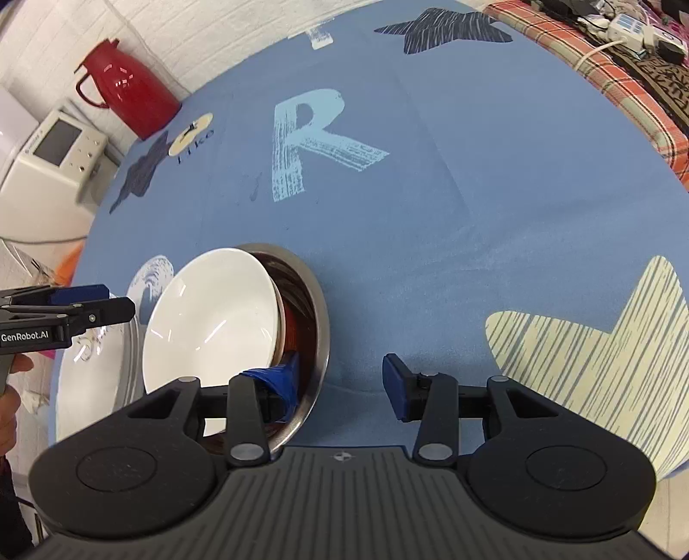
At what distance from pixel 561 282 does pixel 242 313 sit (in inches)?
7.68

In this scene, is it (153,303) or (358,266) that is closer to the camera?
(358,266)

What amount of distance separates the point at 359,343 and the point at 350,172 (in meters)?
0.153

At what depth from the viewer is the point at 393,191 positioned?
0.816 ft

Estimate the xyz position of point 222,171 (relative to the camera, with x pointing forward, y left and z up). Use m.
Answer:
(0.372, 0.154, 0.138)

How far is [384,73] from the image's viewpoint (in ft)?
1.120

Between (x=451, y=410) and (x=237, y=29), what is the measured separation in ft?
2.732

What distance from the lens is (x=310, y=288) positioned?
6.18 inches

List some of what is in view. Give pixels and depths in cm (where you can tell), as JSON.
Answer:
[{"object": "white bowl", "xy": [215, 319], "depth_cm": 18.7}, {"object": "white plate", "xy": [91, 379], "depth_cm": 27.6}, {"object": "red jug", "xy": [129, 91], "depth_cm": 52.5}, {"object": "white appliance", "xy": [52, 155]}, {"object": "steel bowl", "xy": [321, 302]}, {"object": "blue tablecloth", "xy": [431, 216], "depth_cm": 22.5}]

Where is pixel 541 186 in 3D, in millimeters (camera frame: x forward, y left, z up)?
(198, -146, 69)

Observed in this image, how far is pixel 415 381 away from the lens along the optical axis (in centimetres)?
10.1

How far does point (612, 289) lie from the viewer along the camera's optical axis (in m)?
0.150

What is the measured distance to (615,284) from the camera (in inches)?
5.93

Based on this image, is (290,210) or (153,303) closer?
(290,210)

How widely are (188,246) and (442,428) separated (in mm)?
334

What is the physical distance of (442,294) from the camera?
197 mm

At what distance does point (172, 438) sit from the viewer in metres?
0.055

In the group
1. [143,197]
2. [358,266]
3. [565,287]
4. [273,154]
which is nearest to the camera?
[565,287]
